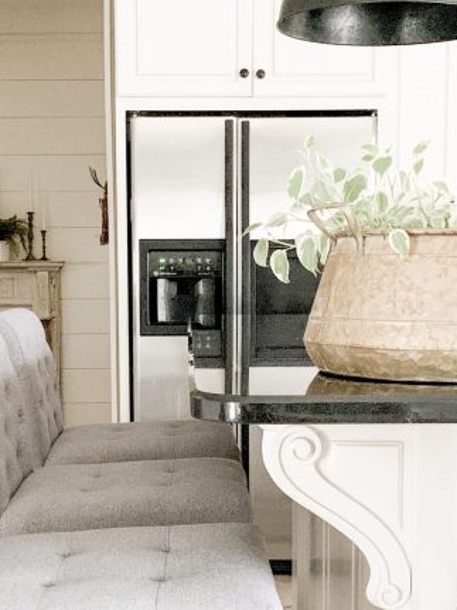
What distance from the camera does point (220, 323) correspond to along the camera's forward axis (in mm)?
3923

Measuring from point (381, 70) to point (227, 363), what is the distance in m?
2.50

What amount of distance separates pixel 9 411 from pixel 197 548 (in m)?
0.76

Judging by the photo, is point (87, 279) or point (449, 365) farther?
point (87, 279)

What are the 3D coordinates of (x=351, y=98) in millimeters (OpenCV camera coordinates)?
(460, -770, 4004)

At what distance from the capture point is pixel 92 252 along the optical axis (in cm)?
561

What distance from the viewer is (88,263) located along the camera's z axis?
5608 millimetres

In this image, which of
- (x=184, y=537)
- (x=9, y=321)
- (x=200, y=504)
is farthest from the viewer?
(x=9, y=321)

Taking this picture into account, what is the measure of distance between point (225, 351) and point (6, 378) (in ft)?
1.53

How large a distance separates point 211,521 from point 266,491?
82.5 inches

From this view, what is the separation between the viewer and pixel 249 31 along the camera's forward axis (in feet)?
12.9

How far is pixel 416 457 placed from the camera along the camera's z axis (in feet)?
4.06

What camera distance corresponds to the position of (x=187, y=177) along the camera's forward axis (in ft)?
12.8

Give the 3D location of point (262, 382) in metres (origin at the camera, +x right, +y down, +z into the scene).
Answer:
(0.04, 0.10, 1.35)

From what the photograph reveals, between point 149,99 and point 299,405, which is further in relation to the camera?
point 149,99

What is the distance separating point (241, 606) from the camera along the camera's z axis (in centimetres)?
128

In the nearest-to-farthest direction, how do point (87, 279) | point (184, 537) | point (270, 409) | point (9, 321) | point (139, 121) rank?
point (270, 409) → point (184, 537) → point (9, 321) → point (139, 121) → point (87, 279)

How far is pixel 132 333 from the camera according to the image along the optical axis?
3912 mm

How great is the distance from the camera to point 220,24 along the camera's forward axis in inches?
155

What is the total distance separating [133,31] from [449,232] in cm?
287

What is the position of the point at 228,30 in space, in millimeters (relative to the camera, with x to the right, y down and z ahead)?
(-4, -1009, 3937)

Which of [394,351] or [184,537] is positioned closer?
[394,351]

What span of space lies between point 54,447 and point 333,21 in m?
1.20
